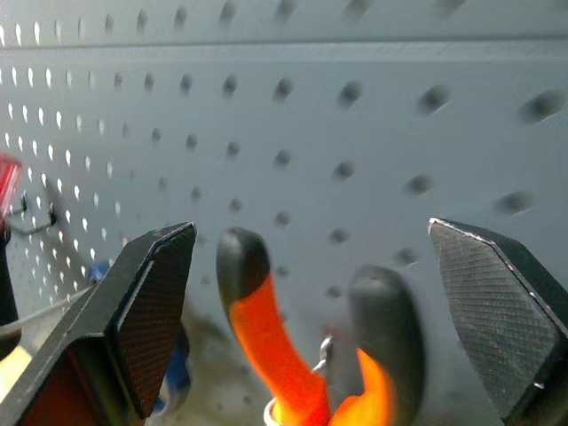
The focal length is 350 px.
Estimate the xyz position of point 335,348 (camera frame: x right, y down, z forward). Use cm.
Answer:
(2.4, 5.9, 15.1)

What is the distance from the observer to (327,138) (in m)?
0.125

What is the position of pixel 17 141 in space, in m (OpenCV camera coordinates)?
(-0.192, -0.052, 0.252)

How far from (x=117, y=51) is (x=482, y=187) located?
0.168m

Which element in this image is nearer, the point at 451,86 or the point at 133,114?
the point at 451,86

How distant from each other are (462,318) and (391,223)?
0.043m

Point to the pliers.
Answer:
[280,357]

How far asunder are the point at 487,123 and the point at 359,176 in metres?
0.041

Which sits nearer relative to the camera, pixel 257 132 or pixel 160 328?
pixel 160 328

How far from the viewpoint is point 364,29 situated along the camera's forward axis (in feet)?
0.348

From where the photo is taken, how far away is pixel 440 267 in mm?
95

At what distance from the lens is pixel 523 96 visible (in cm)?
9.2

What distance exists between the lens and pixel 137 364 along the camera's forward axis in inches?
2.52

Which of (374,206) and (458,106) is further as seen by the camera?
(374,206)

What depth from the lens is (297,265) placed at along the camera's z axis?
5.93 inches

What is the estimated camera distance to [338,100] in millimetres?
118

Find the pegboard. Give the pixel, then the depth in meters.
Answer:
(355, 106), 0.116 meters

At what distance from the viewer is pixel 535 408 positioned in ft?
0.206

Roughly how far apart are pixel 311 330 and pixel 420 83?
0.359ft
